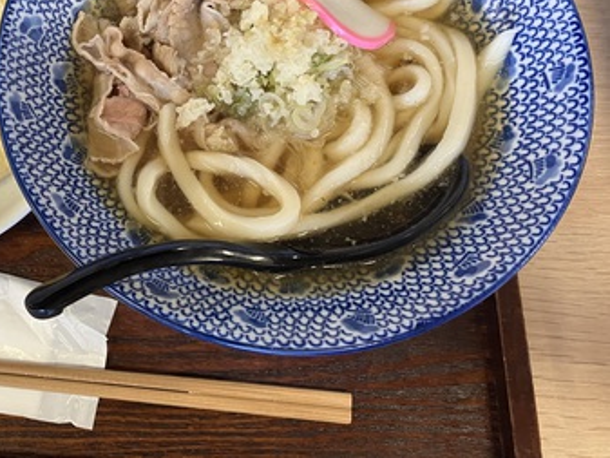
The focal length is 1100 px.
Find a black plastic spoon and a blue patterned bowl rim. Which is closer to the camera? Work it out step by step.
Black plastic spoon: pixel (265, 254), depth ≈ 36.7 cm
Blue patterned bowl rim: pixel (489, 2), depth ≈ 42.0 cm
Comparison: 36.7 < 42.0
Answer: black plastic spoon
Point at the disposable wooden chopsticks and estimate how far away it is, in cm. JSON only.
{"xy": [76, 379], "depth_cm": 38.1}
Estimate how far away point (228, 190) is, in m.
0.415
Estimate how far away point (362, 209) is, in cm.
40.4
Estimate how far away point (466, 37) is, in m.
0.426
